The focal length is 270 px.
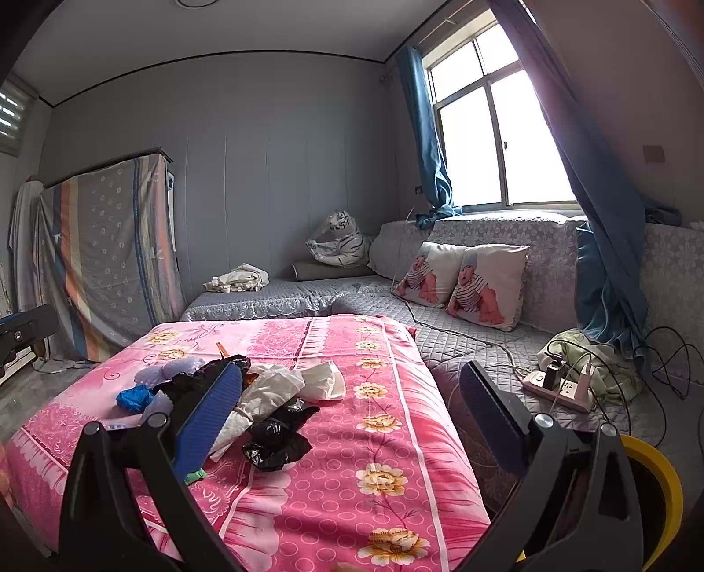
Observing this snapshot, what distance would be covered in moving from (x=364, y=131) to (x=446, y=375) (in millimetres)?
2693

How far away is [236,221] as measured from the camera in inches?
91.36

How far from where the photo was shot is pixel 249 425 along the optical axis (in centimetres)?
26.9

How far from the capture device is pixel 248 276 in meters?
1.979

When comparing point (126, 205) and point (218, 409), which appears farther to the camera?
point (126, 205)

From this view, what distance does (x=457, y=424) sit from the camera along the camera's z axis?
58.8cm

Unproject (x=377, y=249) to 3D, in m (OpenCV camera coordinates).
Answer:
(0.232, -0.327, 2.413)

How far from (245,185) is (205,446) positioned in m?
2.614

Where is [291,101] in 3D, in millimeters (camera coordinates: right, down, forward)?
(-628, -1901, 2272)

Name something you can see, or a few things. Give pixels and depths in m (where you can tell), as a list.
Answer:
- yellow bin [656, 475]
- smaller black bag [277, 440]: 0.261 m

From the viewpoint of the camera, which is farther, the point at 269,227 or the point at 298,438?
the point at 269,227

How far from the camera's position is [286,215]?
246.4cm

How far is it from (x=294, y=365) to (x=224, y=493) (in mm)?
307

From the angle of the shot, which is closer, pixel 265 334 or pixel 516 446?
pixel 516 446

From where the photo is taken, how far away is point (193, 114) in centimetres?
195.9

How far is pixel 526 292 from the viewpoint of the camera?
1.010 meters

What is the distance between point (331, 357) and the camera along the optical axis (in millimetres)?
504

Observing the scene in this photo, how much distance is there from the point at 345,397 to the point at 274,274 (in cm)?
226.4
